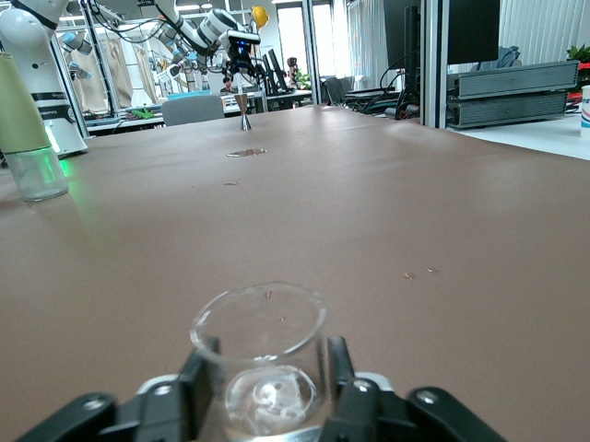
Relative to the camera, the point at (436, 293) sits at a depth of 24.0 centimeters.
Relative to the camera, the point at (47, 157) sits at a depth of 60.7 centimeters.
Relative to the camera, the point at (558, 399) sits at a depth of 15.7 centimeters.
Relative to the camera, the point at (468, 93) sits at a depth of 80.0 centimeters.
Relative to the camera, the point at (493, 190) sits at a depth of 40.7 centimeters.
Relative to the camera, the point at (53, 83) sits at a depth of 103.6 centimeters.
